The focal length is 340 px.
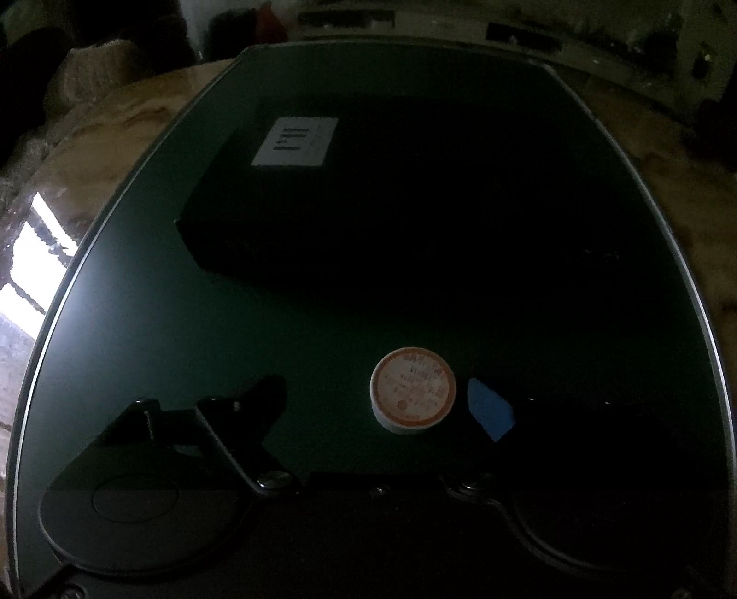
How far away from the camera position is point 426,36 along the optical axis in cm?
132.6

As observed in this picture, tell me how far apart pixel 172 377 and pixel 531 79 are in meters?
0.59

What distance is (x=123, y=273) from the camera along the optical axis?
0.21m

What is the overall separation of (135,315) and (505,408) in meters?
0.23

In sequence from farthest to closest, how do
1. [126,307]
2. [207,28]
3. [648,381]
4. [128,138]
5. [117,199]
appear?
[207,28] > [128,138] > [117,199] > [126,307] > [648,381]

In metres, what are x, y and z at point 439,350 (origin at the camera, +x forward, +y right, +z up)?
(0.189, 0.035, -0.030)

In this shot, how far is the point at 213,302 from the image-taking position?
20.3 centimetres

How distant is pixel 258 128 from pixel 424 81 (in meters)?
0.26

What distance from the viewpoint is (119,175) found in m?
0.30

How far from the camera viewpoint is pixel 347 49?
0.45 metres

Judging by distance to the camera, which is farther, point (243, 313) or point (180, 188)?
point (180, 188)

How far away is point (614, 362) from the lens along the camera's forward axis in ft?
0.60

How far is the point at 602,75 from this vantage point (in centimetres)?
128.3

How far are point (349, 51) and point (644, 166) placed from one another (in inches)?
18.62

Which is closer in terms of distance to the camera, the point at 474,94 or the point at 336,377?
the point at 336,377

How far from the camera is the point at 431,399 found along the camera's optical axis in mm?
151

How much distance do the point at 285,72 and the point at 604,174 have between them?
428mm

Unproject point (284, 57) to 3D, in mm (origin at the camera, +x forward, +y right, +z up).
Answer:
(436, -146, 382)

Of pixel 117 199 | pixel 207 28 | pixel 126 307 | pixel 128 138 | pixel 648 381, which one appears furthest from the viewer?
pixel 207 28

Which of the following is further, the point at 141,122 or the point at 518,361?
the point at 141,122

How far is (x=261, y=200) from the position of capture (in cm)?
18.5

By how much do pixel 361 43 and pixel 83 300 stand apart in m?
0.55

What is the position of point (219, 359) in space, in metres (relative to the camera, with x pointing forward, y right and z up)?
(0.183, -0.091, -0.036)
